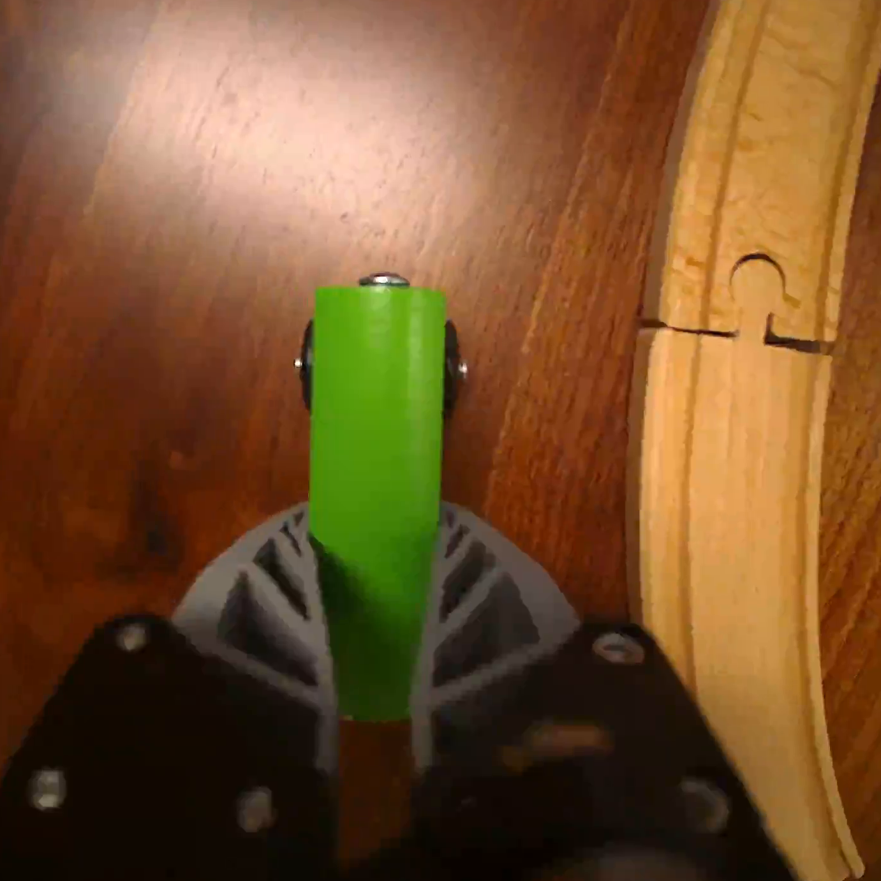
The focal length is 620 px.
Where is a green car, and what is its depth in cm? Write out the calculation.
Location: (376, 423)
Endpoints: (308, 489), (440, 509)
Size in the image = √((440 - 308)² + (509 - 489)²) = 134 px
True size ≈ 2.3 cm
Depth = focal length · true size / size in the image = 620 · 2.3 / 134 = 10.6 cm
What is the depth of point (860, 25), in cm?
11.7
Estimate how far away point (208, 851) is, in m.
0.050
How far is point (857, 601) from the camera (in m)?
0.132
